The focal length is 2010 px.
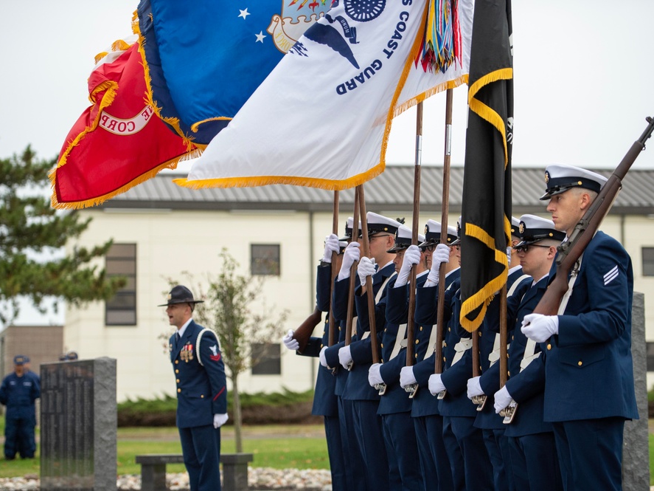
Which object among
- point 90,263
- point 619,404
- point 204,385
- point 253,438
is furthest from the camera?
point 90,263

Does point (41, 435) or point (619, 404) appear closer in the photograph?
point (619, 404)

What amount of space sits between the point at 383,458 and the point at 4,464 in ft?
59.0

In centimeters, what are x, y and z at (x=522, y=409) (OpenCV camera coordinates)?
(100, 84, 1034)

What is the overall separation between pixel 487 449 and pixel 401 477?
209 centimetres

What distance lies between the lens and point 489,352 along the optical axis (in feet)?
37.3

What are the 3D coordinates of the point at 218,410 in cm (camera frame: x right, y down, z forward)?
(-96, 145, 1778)

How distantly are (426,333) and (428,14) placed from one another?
205 centimetres

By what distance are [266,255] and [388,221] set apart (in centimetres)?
3813

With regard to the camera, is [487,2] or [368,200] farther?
[368,200]

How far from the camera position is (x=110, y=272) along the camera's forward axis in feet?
173

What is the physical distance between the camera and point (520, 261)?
1168cm

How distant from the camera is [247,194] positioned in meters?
54.9

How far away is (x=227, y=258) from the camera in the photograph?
5039 cm

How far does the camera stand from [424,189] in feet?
186

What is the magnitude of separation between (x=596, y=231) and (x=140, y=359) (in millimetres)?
44039

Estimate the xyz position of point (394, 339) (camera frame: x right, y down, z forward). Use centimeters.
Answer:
(46, 64, 1370)

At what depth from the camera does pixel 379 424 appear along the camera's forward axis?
14.2 metres

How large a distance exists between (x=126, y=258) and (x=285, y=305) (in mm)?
4423

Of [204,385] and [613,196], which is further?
[204,385]

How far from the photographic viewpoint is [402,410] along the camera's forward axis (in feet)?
43.3

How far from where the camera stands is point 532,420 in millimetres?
10217

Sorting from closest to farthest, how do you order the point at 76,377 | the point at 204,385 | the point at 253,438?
the point at 204,385, the point at 76,377, the point at 253,438
